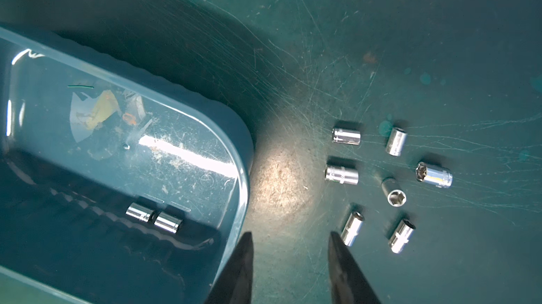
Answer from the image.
What advance is still needed to bring the fingertips level with the loose sockets near <341, 174>?
Answer:
About 9 cm.
how much do we shift the wrist sideways to center the fingers on the loose sockets near <341, 174>
Answer:
Right: 4 cm.
